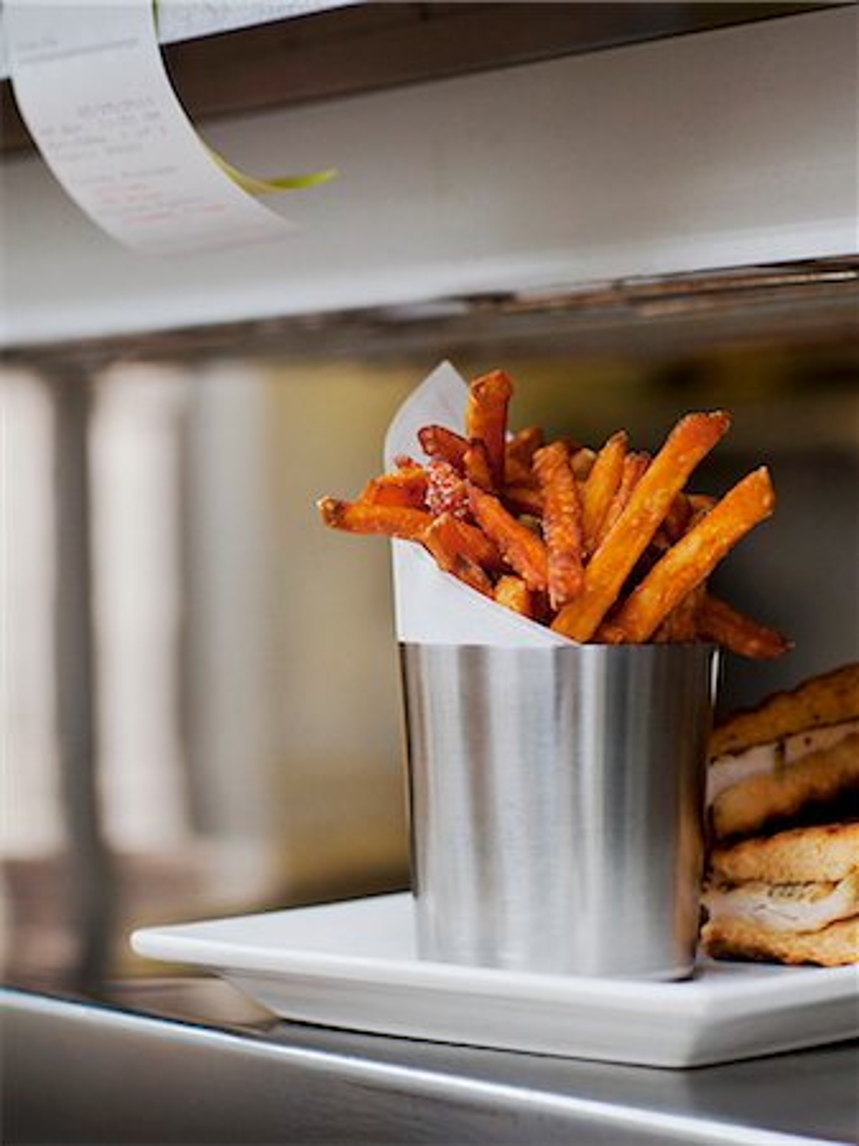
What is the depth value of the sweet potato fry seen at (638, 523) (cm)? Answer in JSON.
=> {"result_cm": 83.0}
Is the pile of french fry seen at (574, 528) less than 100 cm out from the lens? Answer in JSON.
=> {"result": true}
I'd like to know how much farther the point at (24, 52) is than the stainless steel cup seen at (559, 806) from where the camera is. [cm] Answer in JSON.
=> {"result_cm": 15.0}
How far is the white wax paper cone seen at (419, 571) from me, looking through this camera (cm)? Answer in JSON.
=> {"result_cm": 86.1}
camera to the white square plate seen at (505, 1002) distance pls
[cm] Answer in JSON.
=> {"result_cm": 82.6}
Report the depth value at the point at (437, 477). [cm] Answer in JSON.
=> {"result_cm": 86.2}
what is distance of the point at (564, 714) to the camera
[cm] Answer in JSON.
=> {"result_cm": 83.4}
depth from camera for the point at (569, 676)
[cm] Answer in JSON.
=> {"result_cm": 83.3}
